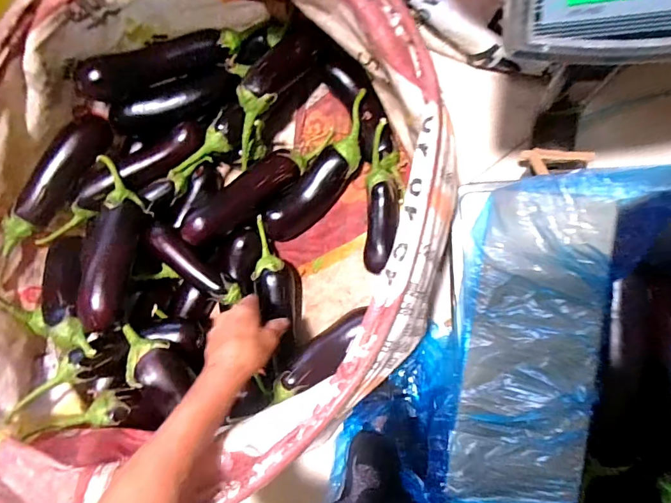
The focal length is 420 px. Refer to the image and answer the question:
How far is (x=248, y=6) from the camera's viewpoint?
0.59 metres

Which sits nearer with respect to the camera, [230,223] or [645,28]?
[645,28]

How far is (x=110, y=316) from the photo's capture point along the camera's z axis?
520 mm

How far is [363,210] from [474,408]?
1.243 ft

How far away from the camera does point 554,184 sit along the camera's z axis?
28.2cm

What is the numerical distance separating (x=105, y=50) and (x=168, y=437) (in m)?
0.50

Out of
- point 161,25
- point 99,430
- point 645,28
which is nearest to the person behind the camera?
point 645,28

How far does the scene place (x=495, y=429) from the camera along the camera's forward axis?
30.2 centimetres

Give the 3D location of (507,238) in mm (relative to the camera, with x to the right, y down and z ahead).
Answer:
(129, -10, 311)

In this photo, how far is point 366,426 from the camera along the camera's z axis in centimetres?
55.9

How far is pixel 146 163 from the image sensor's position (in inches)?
23.92

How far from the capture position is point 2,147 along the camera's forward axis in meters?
0.54

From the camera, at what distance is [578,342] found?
284mm

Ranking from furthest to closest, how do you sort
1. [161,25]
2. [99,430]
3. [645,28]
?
[161,25], [99,430], [645,28]

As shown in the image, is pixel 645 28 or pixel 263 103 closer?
pixel 645 28

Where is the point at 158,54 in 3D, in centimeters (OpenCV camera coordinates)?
(-26.0, -29.0, 62.2)

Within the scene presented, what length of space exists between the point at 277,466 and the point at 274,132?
486mm

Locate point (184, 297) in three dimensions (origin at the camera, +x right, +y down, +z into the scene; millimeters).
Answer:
(-228, 69, 636)

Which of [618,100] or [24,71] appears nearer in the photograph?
[24,71]

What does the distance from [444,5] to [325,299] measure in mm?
443

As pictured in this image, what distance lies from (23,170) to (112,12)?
0.24 meters

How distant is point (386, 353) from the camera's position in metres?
0.40

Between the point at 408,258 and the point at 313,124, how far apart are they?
14.50 inches
